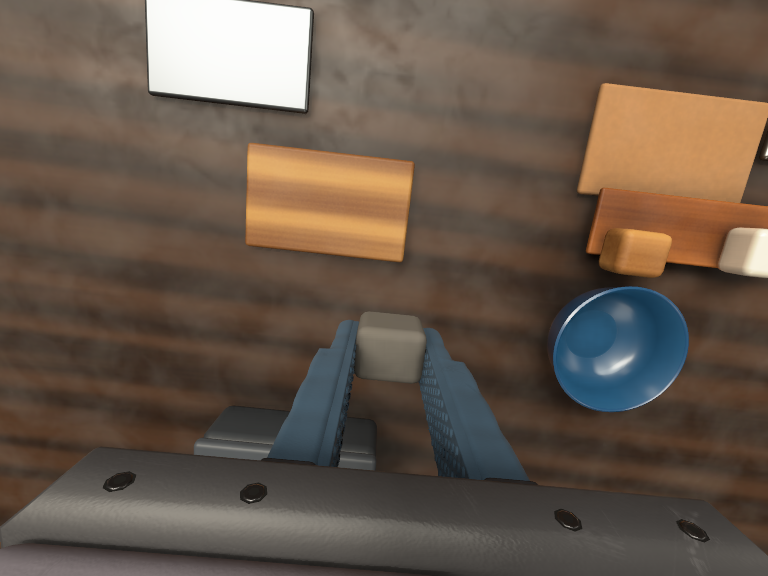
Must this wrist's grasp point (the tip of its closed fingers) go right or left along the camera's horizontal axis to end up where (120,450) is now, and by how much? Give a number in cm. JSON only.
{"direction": "left", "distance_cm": 5.5}

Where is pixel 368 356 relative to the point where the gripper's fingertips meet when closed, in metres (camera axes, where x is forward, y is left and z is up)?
(-0.036, 0.010, -0.001)

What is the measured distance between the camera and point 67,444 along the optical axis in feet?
1.084

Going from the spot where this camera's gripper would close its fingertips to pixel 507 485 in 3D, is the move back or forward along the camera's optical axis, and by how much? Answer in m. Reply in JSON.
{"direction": "back", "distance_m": 0.133}

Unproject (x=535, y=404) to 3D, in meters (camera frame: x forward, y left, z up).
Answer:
(0.320, -0.139, -0.107)

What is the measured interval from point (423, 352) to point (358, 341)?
0.032 m

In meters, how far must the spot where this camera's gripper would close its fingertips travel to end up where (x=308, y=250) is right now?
0.119

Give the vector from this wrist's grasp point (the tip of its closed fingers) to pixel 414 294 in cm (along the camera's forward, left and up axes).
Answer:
(9.2, -2.4, 2.7)

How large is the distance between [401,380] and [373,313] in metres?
0.040

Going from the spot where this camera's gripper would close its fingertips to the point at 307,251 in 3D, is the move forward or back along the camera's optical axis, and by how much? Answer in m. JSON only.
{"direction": "forward", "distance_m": 0.079}

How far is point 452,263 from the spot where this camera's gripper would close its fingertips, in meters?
0.115

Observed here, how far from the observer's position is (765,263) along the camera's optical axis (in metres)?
0.243

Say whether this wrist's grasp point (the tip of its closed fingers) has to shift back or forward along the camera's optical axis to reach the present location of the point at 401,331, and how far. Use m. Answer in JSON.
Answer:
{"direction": "back", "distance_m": 0.035}

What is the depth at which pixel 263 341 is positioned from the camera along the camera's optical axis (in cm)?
30.8

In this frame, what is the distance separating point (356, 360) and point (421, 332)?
0.035 metres

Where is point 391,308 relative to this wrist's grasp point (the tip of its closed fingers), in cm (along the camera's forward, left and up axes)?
(9.5, -0.4, 1.5)

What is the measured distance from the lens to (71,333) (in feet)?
1.006

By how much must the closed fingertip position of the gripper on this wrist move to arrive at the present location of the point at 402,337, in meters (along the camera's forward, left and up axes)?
(-0.037, -0.007, 0.009)

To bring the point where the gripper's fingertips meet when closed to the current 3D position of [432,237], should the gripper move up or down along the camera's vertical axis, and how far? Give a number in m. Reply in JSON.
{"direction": "up", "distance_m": 0.074}

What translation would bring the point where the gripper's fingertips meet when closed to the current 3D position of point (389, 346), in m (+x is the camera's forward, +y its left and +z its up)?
(-0.037, 0.000, 0.004)
